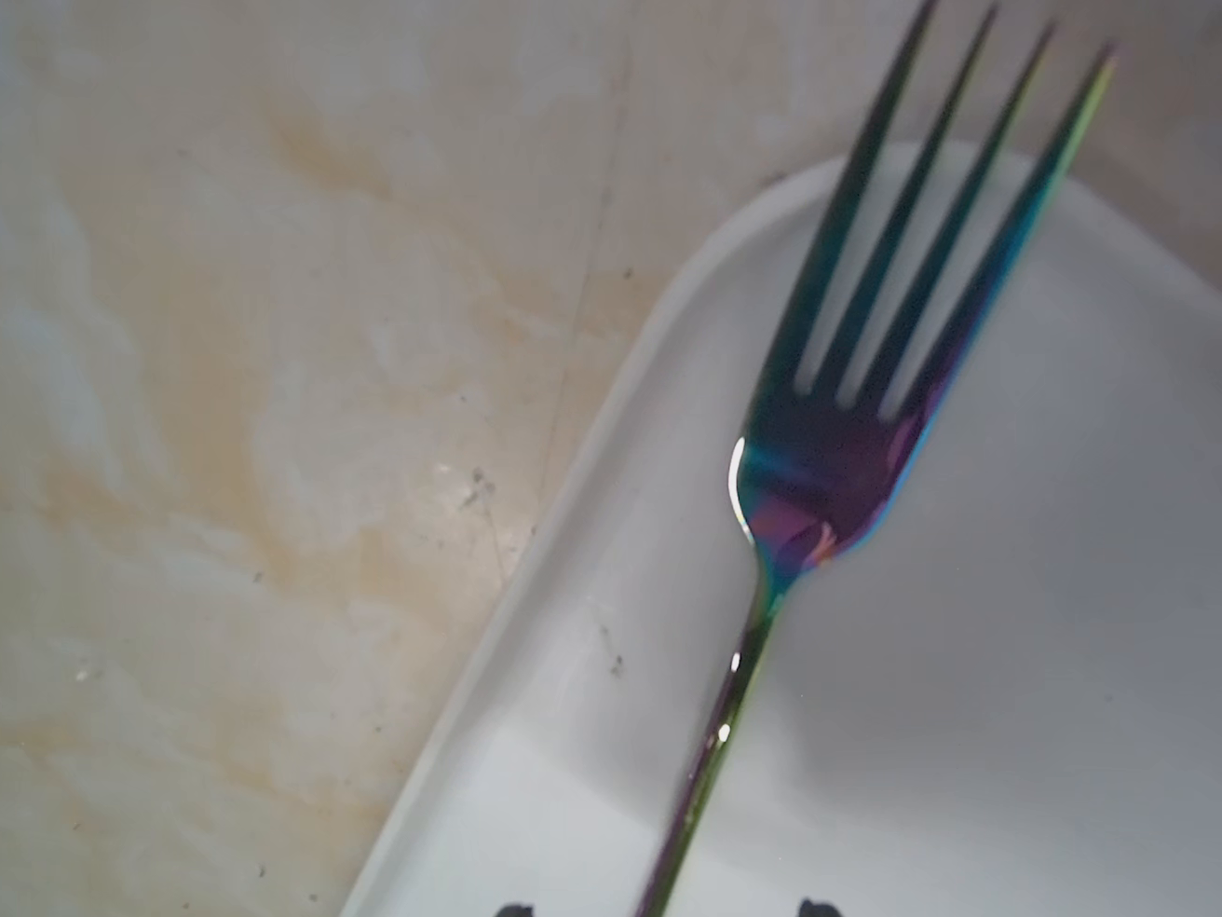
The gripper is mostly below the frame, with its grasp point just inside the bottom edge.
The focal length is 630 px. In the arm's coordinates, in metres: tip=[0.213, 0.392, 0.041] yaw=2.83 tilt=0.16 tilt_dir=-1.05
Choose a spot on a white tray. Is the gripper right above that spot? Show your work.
White tray: at (1149, 646)
Going straight down, the gripper lands at: (718, 816)
Error right in the image ≈ 0.061 m
Error up in the image ≈ 0.036 m
Image right, in the arm's axes = (cos(yaw), sin(yaw)) = (cos(2.83), sin(2.83)) = (-0.952, 0.307)
Image up, in the arm's axes = (-sin(yaw), cos(yaw)) = (-0.307, -0.952)
Move = error right × image right + error up × image up = 0.061 × (-0.952, 0.307) + 0.036 × (-0.307, -0.952) = (-0.069, -0.016) m
New position = tip + move = (0.213, 0.392) + (-0.069, -0.016) = (0.144, 0.376) m
Length of the move = √((-0.069)² + (-0.016)²) = 0.071 m
Lined up (within 0.02 m)? 0.071 ≥ 0.02, so no
